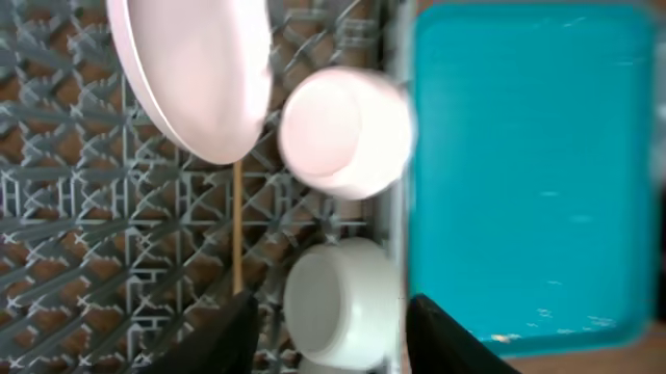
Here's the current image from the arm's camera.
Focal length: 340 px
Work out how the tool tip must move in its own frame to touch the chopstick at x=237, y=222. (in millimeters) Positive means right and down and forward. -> -100, 114, 227
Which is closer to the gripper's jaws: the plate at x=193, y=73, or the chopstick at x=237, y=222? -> plate
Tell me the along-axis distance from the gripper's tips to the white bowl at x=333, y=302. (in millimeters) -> 130
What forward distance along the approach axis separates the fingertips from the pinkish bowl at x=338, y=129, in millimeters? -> 185
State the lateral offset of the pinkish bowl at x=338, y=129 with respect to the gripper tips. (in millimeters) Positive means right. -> 4
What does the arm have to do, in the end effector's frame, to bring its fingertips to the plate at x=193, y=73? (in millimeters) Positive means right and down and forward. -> -104, -39, 188
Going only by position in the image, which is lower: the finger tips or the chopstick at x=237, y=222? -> the finger tips
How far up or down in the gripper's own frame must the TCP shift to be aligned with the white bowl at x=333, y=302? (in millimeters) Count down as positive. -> 128
